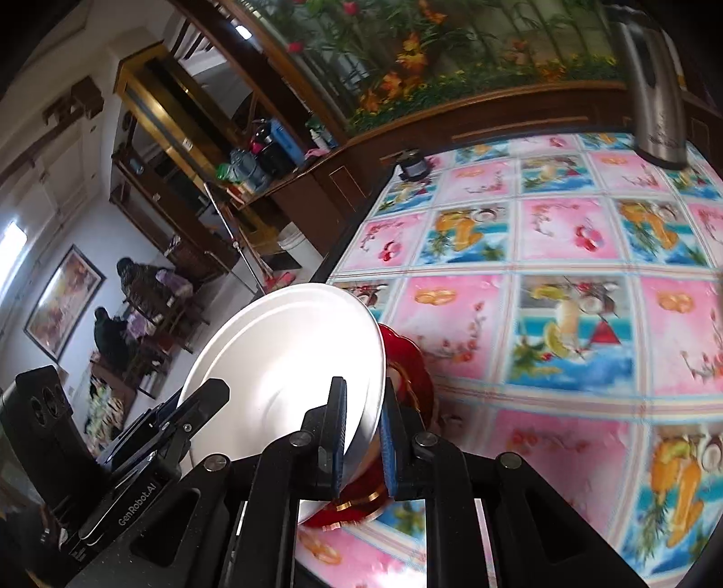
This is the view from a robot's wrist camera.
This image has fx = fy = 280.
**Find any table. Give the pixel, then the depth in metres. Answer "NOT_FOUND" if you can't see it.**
542,280, 0.244 metres

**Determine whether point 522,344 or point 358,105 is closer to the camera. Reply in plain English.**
Looking at point 522,344 and point 358,105, what sits nearer the lens is point 522,344.

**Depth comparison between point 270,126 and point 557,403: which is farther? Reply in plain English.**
Looking at point 270,126 and point 557,403, the one further back is point 270,126.

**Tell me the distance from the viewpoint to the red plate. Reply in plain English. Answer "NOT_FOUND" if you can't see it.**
The camera is separated from the red plate by 0.234 metres.

